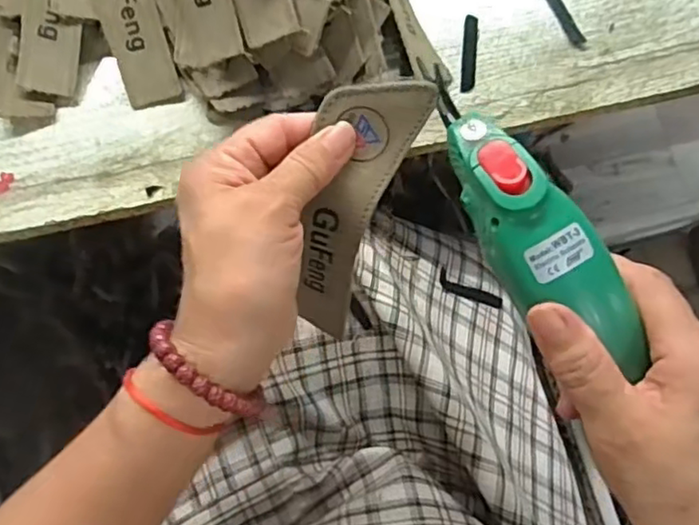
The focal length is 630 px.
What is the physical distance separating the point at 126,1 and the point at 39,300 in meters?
0.52

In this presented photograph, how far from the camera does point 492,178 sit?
0.812 ft

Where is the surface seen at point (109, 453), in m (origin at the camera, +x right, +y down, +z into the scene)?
(-0.096, 0.076, 0.251)

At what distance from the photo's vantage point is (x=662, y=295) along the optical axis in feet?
0.84

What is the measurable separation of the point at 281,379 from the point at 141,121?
7.54 inches

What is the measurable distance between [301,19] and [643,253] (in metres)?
0.66

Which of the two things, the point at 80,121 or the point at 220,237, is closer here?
the point at 220,237

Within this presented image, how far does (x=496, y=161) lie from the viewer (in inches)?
9.74

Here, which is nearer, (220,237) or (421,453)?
(220,237)

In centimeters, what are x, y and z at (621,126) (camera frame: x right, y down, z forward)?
(43.7, -21.8, 101.3)

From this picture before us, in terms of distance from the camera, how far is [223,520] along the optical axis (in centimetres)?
36.8

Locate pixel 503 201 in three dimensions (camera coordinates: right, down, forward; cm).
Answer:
(6.1, -2.4, 24.8)

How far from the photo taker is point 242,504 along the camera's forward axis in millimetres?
370

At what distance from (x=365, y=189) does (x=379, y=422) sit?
8.17 inches

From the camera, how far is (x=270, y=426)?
393 millimetres

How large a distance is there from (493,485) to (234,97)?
0.29m

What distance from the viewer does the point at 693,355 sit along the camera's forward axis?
242 mm

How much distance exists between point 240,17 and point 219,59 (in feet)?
0.09

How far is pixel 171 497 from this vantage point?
0.28m

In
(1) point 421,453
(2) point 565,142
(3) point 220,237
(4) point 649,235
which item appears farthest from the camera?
(2) point 565,142

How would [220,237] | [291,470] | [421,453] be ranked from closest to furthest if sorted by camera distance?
[220,237], [291,470], [421,453]

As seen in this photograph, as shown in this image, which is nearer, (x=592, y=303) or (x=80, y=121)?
(x=592, y=303)

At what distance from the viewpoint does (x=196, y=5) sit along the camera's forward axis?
15.23 inches
